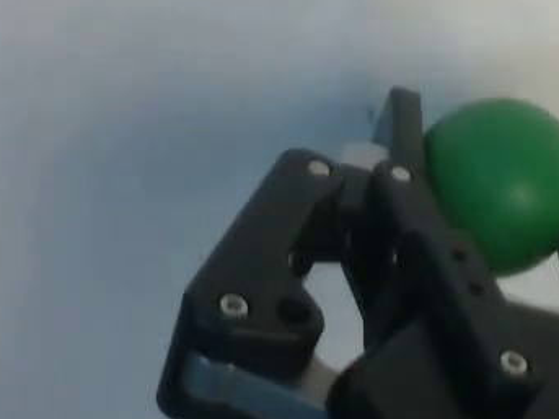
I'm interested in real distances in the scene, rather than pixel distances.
Query: distance from pixel x=82, y=114 to pixel x=421, y=26? A rough figure will do. Don't use digits.
Result: ten centimetres
Query: Pixel x=93, y=111 and pixel x=360, y=74: distance? A rough figure will do. Don't use digits.
Result: eight centimetres
Query: What is the distance between the camera and pixel x=360, y=74? A rough figure will do. Don't use digits.
Result: twenty-nine centimetres
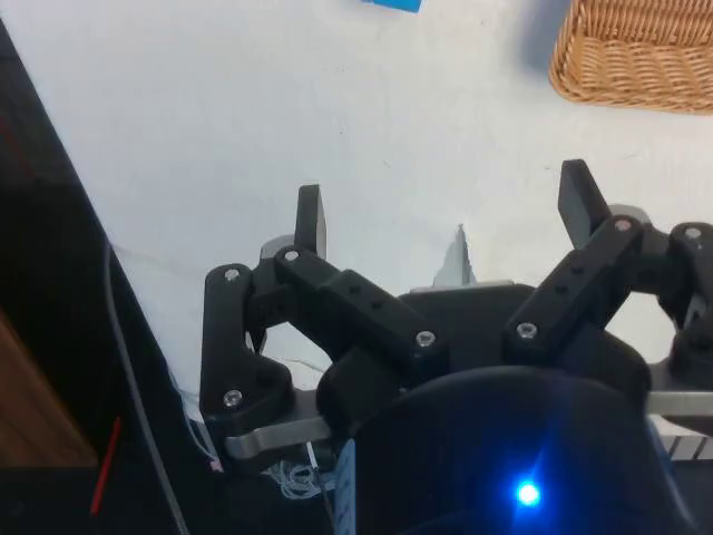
Query: distance from pixel x=137, y=474 to pixel x=17, y=518? A rough figure will do. Don't use digits.
Result: twenty centimetres
Query: Pixel x=111, y=425 and pixel x=683, y=122: distance? A rough figure will do. Don't use digits.
Result: one hundred two centimetres
Query: What is the distance between the camera and pixel x=111, y=425? A rough figure will do. Don't use digits.
Result: one hundred twenty-one centimetres
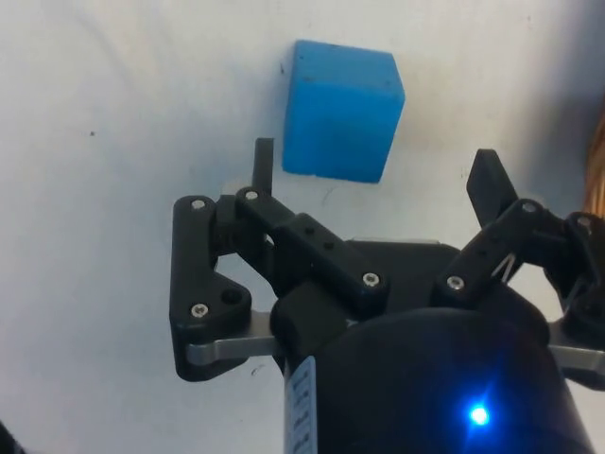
Query: distance from pixel x=541, y=156 to pixel x=477, y=46? A rough figure will do. Don't use digits.
Result: eight centimetres
Query: Pixel x=569, y=29 and pixel x=504, y=62: distance? A rough figure will do. Don't use digits.
Result: three centimetres
Query: What is the distance between the camera and pixel x=569, y=29? A rough figure will do. Don't use digits.
Result: twenty-nine centimetres
